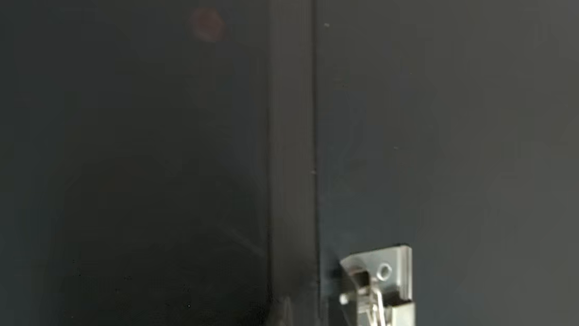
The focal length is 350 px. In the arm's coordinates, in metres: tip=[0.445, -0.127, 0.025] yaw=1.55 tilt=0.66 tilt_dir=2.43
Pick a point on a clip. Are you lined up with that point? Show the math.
Clip: at (385, 313)
Where the gripper would land, going straight down: (289, 308)
Error right in the image: about 0.032 m
Error up in the image: about -0.005 m
Image right, in the arm's axes = (cos(yaw), sin(yaw)) = (cos(1.55), sin(1.55)) = (0.021, 1.000)
Image up, in the arm's axes = (-sin(yaw), cos(yaw)) = (-1.000, 0.021)
Move = error right * image right + error up * image up = 0.032 * (0.021, 1.000) + (-0.005) * (-1.000, 0.021) = (0.006, 0.032) m
Goal = tip + move = (0.445, -0.127) + (0.006, 0.032) = (0.451, -0.095) m
Distance to move = sqrt(0.006^2 + 0.032^2) = 0.033 m
Lined up (within 0.02 m)? 0.033 >= 0.02, so no
